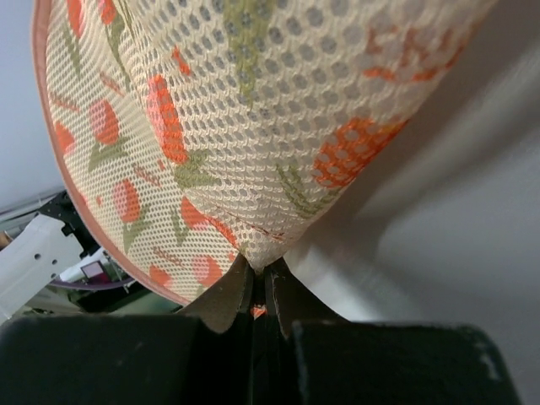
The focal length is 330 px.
Give me the range from the camera to the point at (247, 268).
=> 10.9 centimetres
Calculate the distance from the point at (506, 288) to the point at (402, 100).
=> 4.6 centimetres
What's the camera's distance to the point at (506, 288)?
=> 7.0 centimetres
How far from the camera would you say the point at (453, 94) is?
=> 6.2 centimetres
Of the point at (266, 167) and the point at (402, 100), which has the smaller depth?
=> the point at (402, 100)
